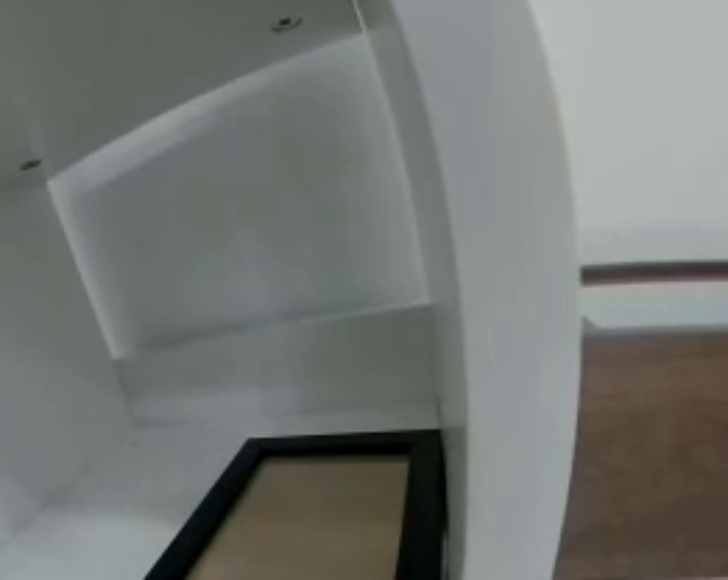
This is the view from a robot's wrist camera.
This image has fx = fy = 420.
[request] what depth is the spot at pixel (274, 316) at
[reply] 31.3 cm
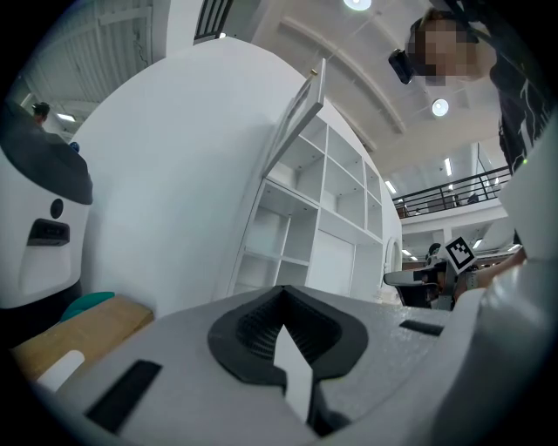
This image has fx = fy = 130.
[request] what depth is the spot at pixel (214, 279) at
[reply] 52.5 cm
